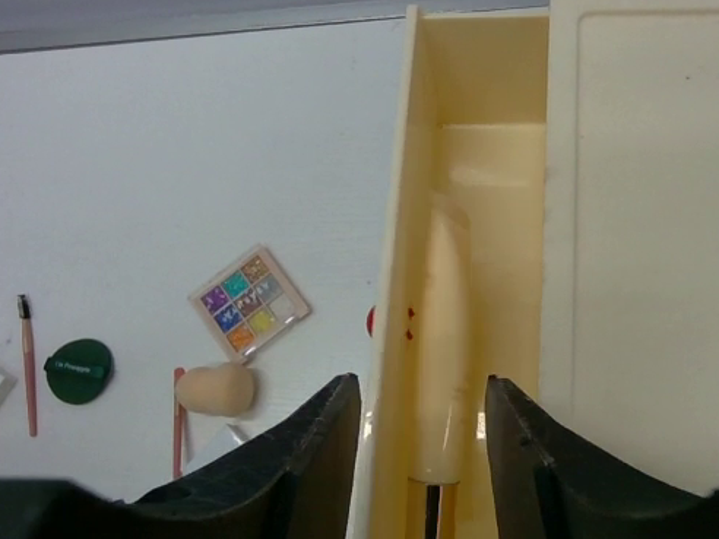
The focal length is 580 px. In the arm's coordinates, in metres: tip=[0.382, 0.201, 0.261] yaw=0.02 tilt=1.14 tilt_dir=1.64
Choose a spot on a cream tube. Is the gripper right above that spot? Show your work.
Cream tube: pixel (443, 414)
Where the gripper would land: (438, 409)
Gap right in the picture ≈ 0.001 m
Gap up in the picture ≈ -0.001 m
Picture right, in the arm's axes = (cos(yaw), sin(yaw)) = (cos(0.02), sin(0.02)) = (1.000, 0.020)
Picture up, in the arm's axes = (-sin(yaw), cos(yaw)) = (-0.020, 1.000)
Move = gap right × picture right + gap up × picture up = 0.001 × (1.000, 0.020) + (-0.001) × (-0.020, 1.000) = (0.001, -0.001) m
Goal = tip + move = (0.382, 0.201) + (0.001, -0.001) = (0.383, 0.200) m
Length of the move = √(0.001² + (-0.001)²) = 0.001 m
Lined up (within 0.02 m)? 0.001 < 0.02, so yes
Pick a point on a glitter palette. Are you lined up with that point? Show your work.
Glitter palette: pixel (252, 303)
Where the gripper would land: (438, 409)
Gap right in the picture ≈ -0.165 m
Gap up in the picture ≈ 0.107 m
Picture right, in the arm's axes = (cos(yaw), sin(yaw)) = (cos(0.02), sin(0.02)) = (1.000, 0.020)
Picture up, in the arm's axes = (-sin(yaw), cos(yaw)) = (-0.020, 1.000)
Move = gap right × picture right + gap up × picture up = -0.165 × (1.000, 0.020) + 0.107 × (-0.020, 1.000) = (-0.167, 0.104) m
Goal = tip + move = (0.382, 0.201) + (-0.167, 0.104) = (0.215, 0.305) m
Length of the move = √((-0.167)² + 0.104²) = 0.197 m
Lined up (within 0.02 m)? 0.197 ≥ 0.02, so no
